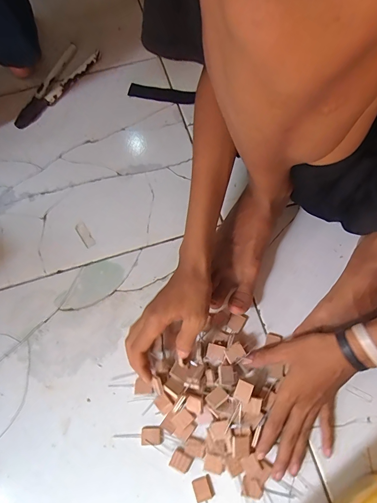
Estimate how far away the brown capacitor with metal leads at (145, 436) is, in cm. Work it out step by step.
Opposite edges: (113, 437), (163, 437)
Actual size across the view ≈ 6.6 cm
Size in pixels = 163 - 113 = 50 px
Focal length ≈ 330 px
Distance from the camera = focal length × actual size / size in pixels = 330 × 6.6 / 50 = 43.6 cm
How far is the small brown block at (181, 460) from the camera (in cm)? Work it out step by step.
Opposite edges: (183, 449), (173, 468)
Actual size across the view ≈ 2.8 cm
Size in pixels = √((183 - 173)² + (468 - 449)²) = 21 px
Distance from the camera = focal length × actual size / size in pixels = 330 × 2.8 / 21 = 44.0 cm
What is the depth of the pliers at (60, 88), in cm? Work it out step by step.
Opposite edges: (98, 49), (23, 129)
Actual size across the view ≈ 21.3 cm
Size in pixels = √((98 - 23)² + (129 - 49)²) = 110 px
Distance from the camera = focal length × actual size / size in pixels = 330 × 21.3 / 110 = 63.9 cm
